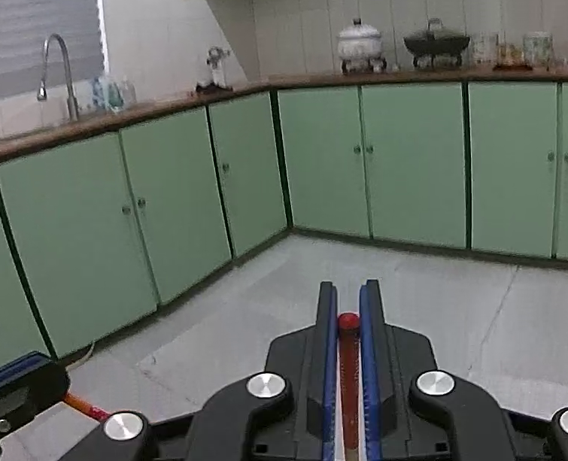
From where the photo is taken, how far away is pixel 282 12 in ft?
8.38

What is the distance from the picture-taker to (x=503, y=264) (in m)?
1.75

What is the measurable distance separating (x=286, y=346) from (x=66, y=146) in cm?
148.5

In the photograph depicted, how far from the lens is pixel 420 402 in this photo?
0.08 metres

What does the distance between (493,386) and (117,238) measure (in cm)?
129.8

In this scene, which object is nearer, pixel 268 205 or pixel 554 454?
pixel 554 454

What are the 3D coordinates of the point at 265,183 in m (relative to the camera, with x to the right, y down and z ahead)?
(-0.090, -0.220, 2.190)

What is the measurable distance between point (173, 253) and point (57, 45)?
103.9 centimetres

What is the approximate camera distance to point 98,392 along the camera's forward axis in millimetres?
1356

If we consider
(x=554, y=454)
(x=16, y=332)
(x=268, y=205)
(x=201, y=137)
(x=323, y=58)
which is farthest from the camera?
(x=323, y=58)

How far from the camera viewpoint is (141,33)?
2.09m

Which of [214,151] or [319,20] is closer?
[214,151]

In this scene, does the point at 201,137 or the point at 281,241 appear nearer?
the point at 201,137

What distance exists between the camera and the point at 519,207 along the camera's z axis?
63.66 inches

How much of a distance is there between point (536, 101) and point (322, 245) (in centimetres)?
119.6

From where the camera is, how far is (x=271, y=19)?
103.21 inches

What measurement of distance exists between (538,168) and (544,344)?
2.193 feet

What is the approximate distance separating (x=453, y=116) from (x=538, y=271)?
713 mm

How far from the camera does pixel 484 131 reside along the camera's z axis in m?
1.59

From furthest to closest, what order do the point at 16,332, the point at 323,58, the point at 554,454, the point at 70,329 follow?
the point at 323,58 > the point at 70,329 > the point at 16,332 > the point at 554,454

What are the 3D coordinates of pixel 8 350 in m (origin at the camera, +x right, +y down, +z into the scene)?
(-0.907, 0.410, 1.284)

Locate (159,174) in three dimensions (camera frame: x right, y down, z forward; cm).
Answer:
(-47.0, -20.1, 168.0)

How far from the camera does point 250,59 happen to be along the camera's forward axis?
8.950 ft
